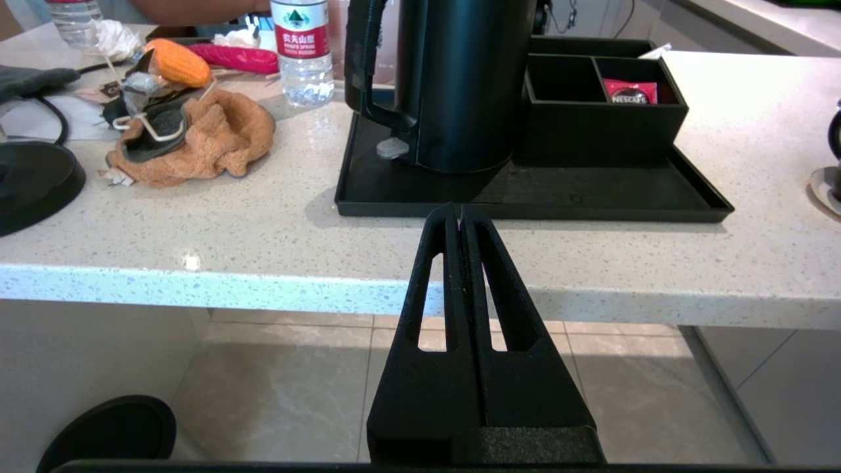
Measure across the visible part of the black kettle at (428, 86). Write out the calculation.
Actual span ≈ 17.1 cm
Endpoints: (345, 86), (522, 86)
Span in the image = 522 − 345 = 177 px
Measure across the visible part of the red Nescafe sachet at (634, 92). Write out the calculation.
Actual span ≈ 5.7 cm
Endpoints: (607, 90), (656, 94)
Span in the image = √((656 − 607)² + (94 − 90)²) = 49 px
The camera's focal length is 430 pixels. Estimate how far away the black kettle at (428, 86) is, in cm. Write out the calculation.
Depth = focal length × actual span ÷ span in the image = 430 × 17.1 ÷ 177 = 41.5 cm
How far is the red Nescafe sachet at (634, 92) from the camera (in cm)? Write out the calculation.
Depth = focal length × actual span ÷ span in the image = 430 × 5.7 ÷ 49 = 50.0 cm
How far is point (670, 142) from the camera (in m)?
0.471
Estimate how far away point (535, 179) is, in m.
0.448
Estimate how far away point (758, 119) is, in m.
0.574
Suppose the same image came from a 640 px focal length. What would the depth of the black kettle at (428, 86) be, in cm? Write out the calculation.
Depth = focal length × actual span ÷ span in the image = 640 × 17.1 ÷ 177 = 61.8 cm
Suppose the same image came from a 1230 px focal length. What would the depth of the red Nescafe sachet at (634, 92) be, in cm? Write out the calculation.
Depth = focal length × actual span ÷ span in the image = 1230 × 5.7 ÷ 49 = 143.1 cm
